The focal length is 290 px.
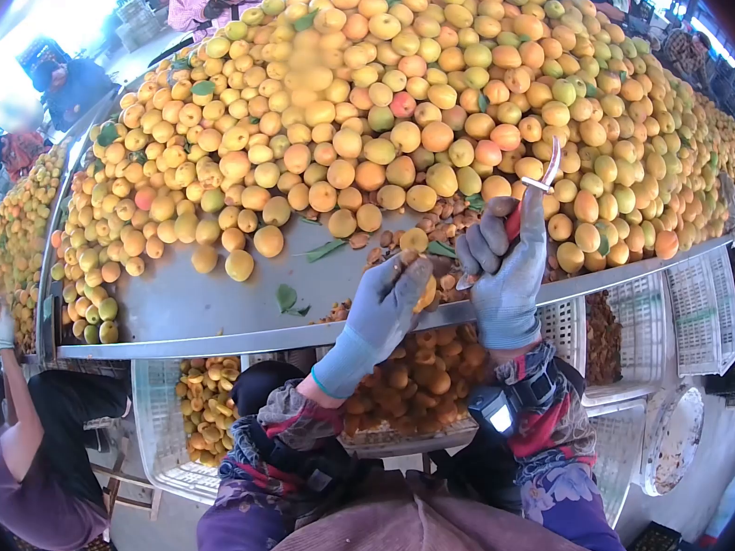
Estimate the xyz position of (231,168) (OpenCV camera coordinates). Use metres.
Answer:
(-0.213, -0.169, 0.396)

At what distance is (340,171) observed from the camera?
39.4 centimetres

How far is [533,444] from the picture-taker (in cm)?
22.5

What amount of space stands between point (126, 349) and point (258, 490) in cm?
32.5

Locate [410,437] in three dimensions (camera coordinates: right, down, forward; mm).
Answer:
(86, 322, 502)

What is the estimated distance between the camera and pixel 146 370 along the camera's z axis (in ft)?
1.783

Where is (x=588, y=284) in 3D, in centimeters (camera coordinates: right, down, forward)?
(32.7, 1.2, 33.4)

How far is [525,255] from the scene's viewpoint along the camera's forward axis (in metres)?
0.218

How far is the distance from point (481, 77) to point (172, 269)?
2.037ft

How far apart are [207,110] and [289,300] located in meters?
0.376

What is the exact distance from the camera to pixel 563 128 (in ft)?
1.091

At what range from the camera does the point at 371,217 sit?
0.401 m

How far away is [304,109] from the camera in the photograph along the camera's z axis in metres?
0.421

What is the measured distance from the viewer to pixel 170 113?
0.377m

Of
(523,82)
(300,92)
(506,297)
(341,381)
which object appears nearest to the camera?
(506,297)

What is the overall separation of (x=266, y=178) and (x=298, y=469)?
1.318ft

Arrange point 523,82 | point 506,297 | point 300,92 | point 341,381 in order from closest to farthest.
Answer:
point 506,297
point 341,381
point 523,82
point 300,92

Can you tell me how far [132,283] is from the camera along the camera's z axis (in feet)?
1.434

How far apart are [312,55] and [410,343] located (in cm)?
56.4

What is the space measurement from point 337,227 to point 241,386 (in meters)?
0.253

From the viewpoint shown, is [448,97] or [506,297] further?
[448,97]

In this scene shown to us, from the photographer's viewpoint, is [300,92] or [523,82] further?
[300,92]
